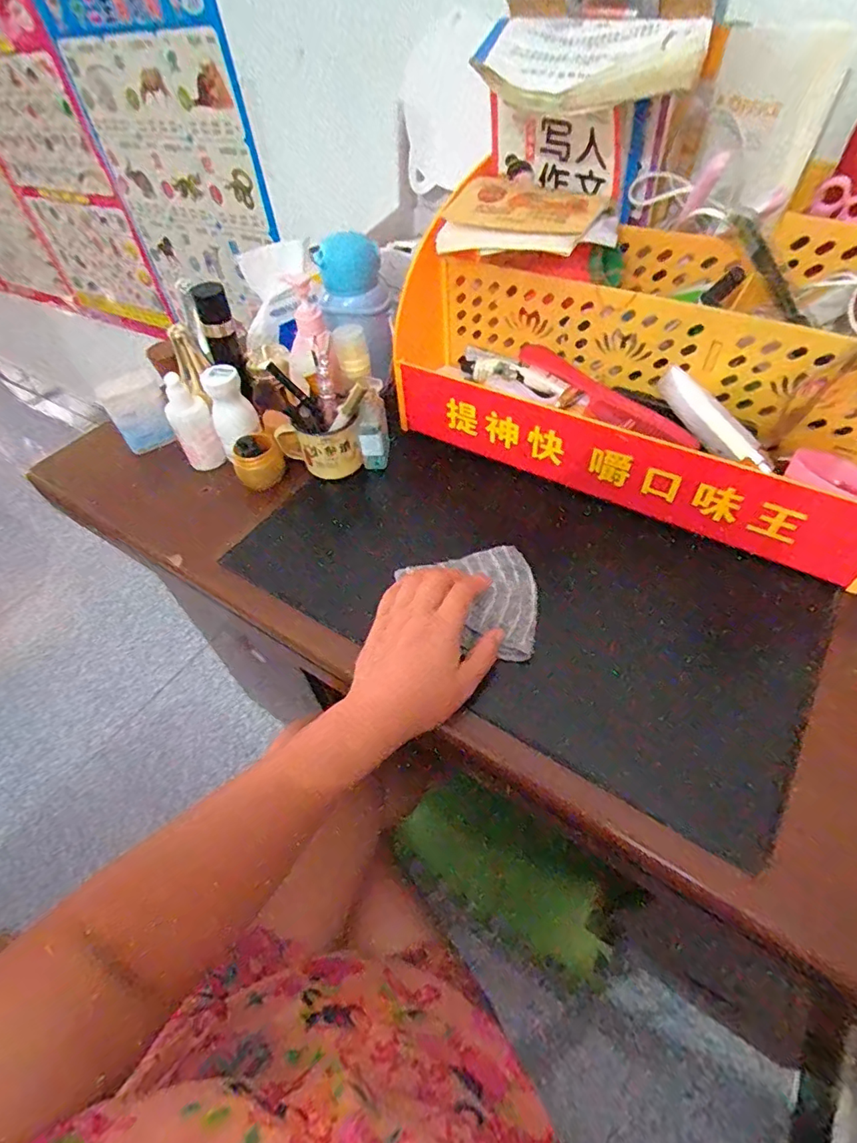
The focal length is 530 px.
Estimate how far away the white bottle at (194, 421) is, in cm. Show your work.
Opposite edges: (168, 372), (214, 469)
True size ≈ 12.3 cm
Size in pixels = sqrt((214 - 168)^2 + (469 - 372)^2) = 107 px
Distance = focal length * true size / size in pixels = 530 * 12.3 / 107 = 60.9 cm
